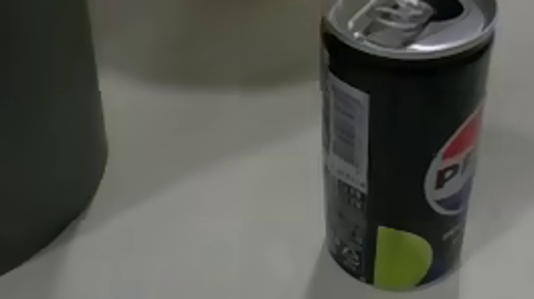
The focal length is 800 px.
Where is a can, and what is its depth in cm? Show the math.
Position in the image: (405, 126)
Opposite edges: (321, 115), (480, 137)
Size in the image = √((480 - 321)² + (137 - 115)²) = 161 px
Actual size ≈ 5.0 cm
Distance = focal length · actual size / size in the image = 800 · 5.0 / 161 = 24.8 cm
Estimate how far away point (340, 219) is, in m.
0.276
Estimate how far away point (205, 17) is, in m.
0.425
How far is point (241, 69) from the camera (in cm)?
39.0
